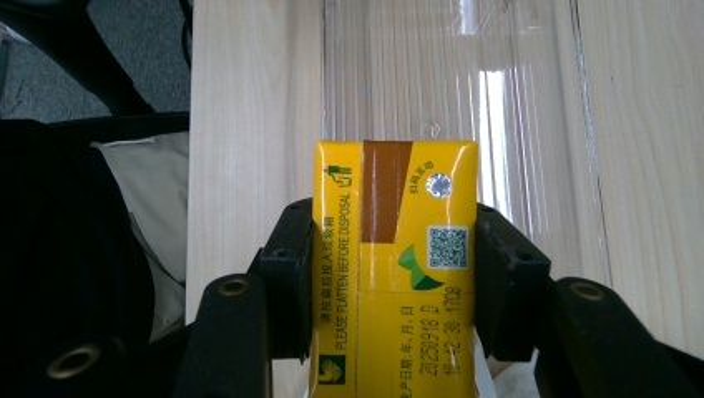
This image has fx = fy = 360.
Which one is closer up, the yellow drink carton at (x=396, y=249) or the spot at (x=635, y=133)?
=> yellow drink carton at (x=396, y=249)
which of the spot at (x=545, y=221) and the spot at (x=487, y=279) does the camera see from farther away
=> spot at (x=545, y=221)
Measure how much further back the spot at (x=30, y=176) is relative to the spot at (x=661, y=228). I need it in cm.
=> 4.8
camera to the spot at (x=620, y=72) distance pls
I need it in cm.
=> 29.4
